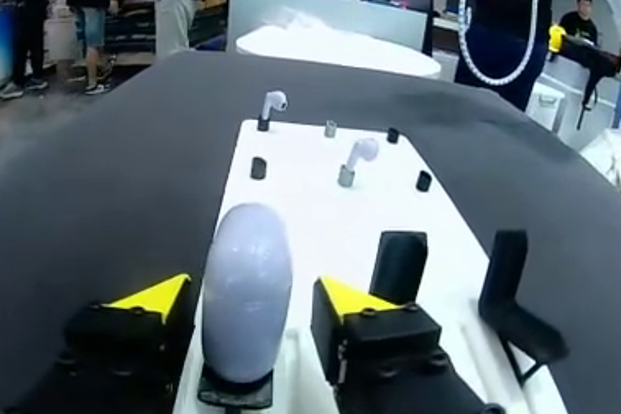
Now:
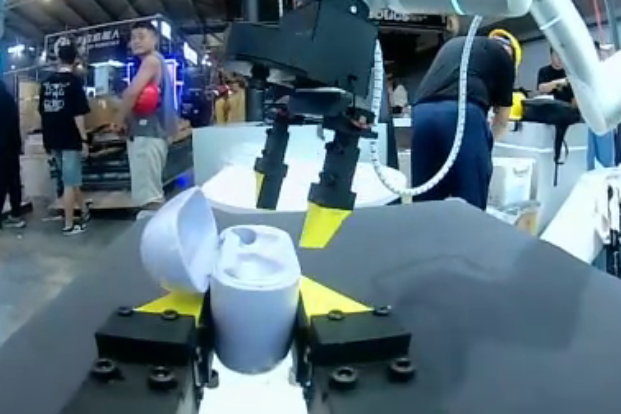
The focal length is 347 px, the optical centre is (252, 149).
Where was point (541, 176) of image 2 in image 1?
[566, 114]
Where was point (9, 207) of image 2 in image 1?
[30, 71]
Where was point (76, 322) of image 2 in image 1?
[109, 126]
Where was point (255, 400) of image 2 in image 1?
[305, 194]
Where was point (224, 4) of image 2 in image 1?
out of view
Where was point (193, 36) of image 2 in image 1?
out of view
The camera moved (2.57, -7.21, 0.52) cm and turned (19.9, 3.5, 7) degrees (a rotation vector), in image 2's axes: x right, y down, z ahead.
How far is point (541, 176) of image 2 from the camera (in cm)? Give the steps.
Same point in image 1: (566, 114)
Lens distortion: too large to triangulate
Depth by eye ≈ 145.5 cm
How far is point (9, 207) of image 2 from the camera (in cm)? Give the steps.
Same point in image 1: (30, 71)
Lens distortion: too large to triangulate
Depth by eye ≈ 255.6 cm
